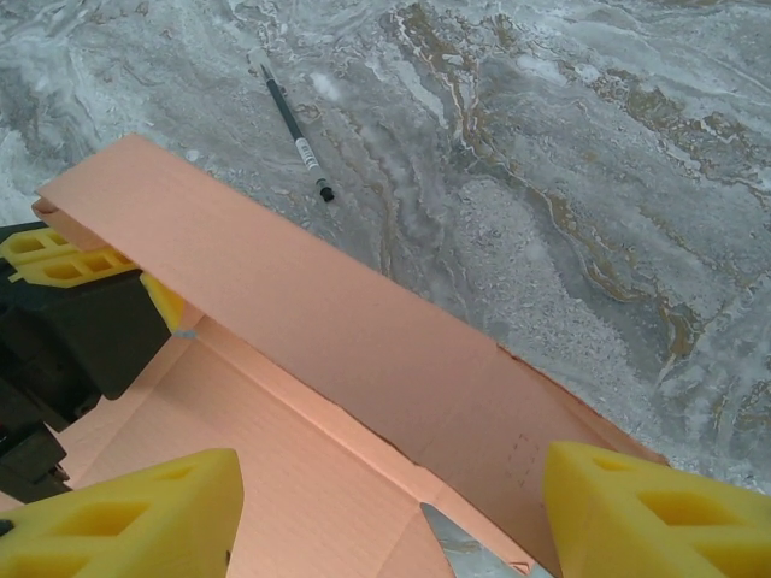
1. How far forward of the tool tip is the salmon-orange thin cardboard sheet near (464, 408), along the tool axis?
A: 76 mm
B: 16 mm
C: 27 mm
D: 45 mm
B
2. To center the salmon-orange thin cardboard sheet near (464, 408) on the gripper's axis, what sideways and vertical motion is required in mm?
17 mm right, then 1 mm up
